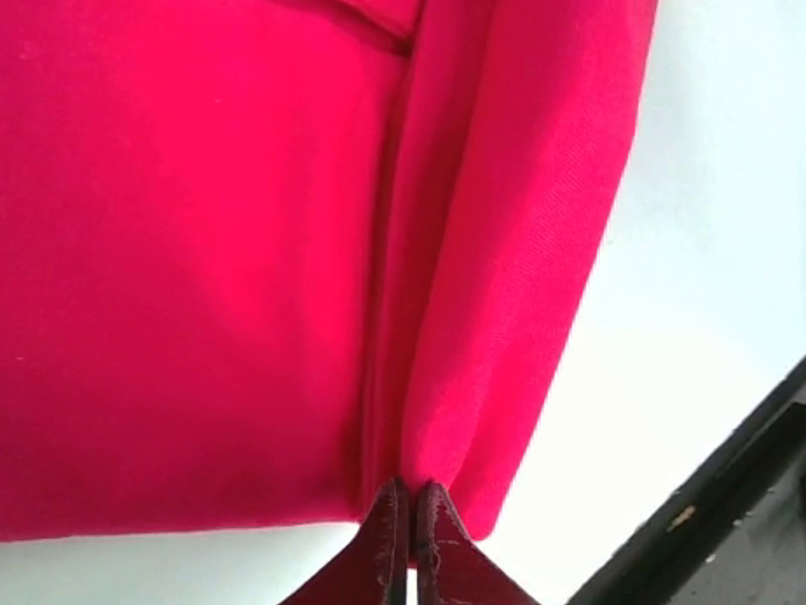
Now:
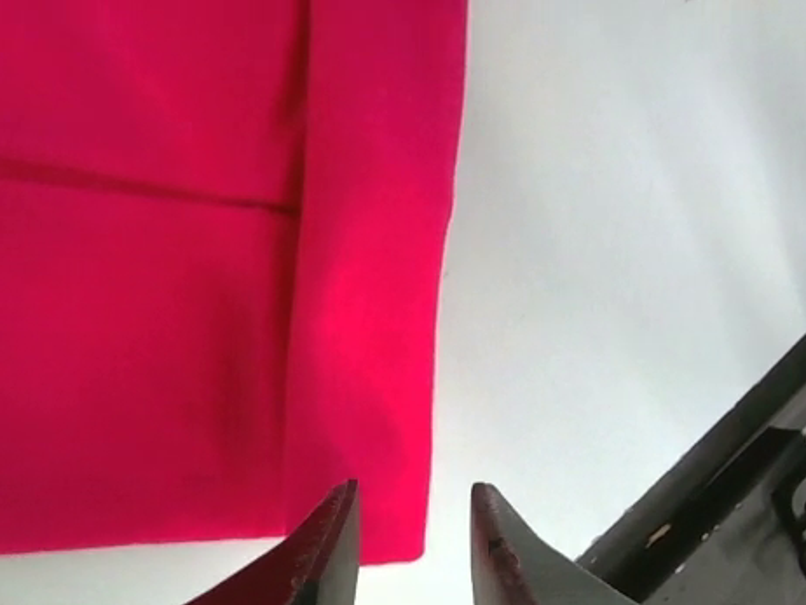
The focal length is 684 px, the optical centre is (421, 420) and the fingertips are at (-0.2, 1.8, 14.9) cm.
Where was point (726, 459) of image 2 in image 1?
[751, 436]
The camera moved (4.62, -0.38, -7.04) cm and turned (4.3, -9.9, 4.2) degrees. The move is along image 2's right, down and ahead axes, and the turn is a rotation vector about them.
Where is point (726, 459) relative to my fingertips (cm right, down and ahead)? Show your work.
In image 1: (751, 436)
Lens distortion: small
Without the rotation = (751, 436) rotated by (-4.3, 9.9, -4.2) degrees = (915, 461)
Parallax in x = 915 - 726 = 189 px
Pixels from centre = 915 - 421 = 494 px
Depth = (focal length × move right - pixels from centre × move ahead) / parallax = (684 × 4.62 - 494 × (-7.04)) / 189 = (3160.08 - (-3477.76)) / 189 = 6637.84 / 189 = 35.1 cm
Right of the camera = (x - centre x) × depth / focal length = (726 - 421) × 35.1 / 684 = 15.7 cm
Down from the camera = (y - centre y) × depth / focal length = (459 - 420) × 35.1 / 684 = 2.0 cm
Offset = (right, down, depth) - fingertips = (15.7, 2.0, 35.1) - (-0.2, 1.8, 14.9) = (15.9, 0.2, 20.2) cm
Between the fingers? no
